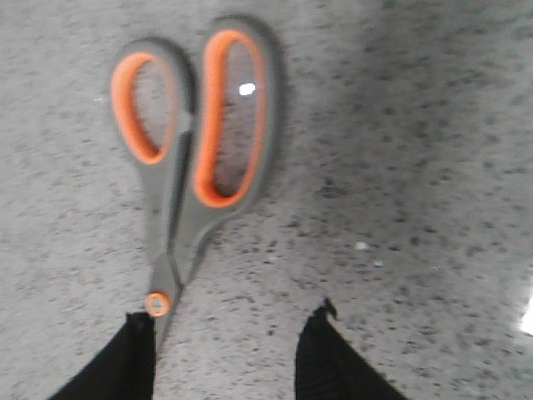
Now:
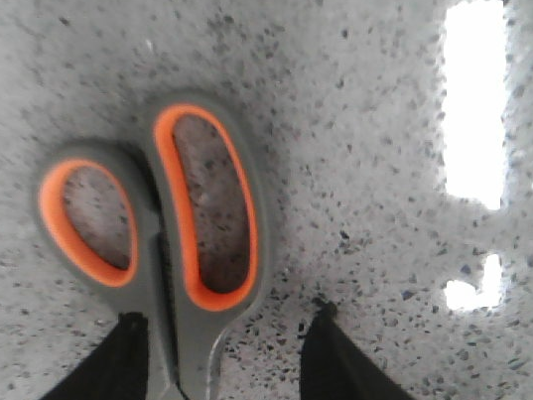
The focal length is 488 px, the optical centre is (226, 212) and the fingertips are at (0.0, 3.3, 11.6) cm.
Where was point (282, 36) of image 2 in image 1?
out of view
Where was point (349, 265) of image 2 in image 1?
[324, 207]
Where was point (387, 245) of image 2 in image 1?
[359, 200]
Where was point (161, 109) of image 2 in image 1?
[219, 29]
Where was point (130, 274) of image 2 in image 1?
[160, 157]
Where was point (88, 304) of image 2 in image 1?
[128, 172]
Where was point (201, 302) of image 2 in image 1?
[202, 195]
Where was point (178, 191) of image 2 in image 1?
[211, 102]
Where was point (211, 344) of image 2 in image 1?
[200, 230]
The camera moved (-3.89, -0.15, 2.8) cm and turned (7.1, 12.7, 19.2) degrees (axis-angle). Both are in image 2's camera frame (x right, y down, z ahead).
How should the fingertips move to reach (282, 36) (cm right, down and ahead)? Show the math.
In image 1: out of view, so can't triangulate
Estimated depth ≈ 13.9 cm
Right of the camera = (x − centre x) × depth ÷ focal length = (282 − 226) × 13.9 ÷ 488 = 1.6 cm
Down from the camera = (y − centre y) × depth ÷ focal length = (36 − 212) × 13.9 ÷ 488 = -5.0 cm
Offset = (right, down, depth) − fingertips = (1.6, -5.0, 13.9) − (0.0, 3.3, 11.6) = (1.6, -8.3, 2.3) cm
Is that point where the fingertips would close? no
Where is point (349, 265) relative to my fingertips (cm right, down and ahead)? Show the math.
In image 1: (324, 207)
Lens distortion: small
Without the rotation = (324, 207) rotated by (-7.1, -12.7, -19.2) degrees = (220, 253)
Parallax in x = 220 − 349 = -129 px
Pixels from centre = 220 − 226 = -6 px
Depth = (focal length × move right − pixels from centre × move ahead) ÷ parallax = (488 × (-3.89) − (-6) × 2.8) ÷ (-129) = (-1898.32 − (-16.8)) ÷ (-129) = -1881.52 ÷ (-129) = 14.6 cm
Right of the camera = (x − centre x) × depth ÷ focal length = (349 − 226) × 14.6 ÷ 488 = 3.7 cm
Down from the camera = (y − centre y) × depth ÷ focal length = (265 − 212) × 14.6 ÷ 488 = 1.6 cm
Offset = (right, down, depth) − fingertips = (3.7, 1.6, 14.6) − (0.0, 3.3, 11.6) = (3.7, -1.7, 3.0) cm
Is that point where the fingertips would close? no
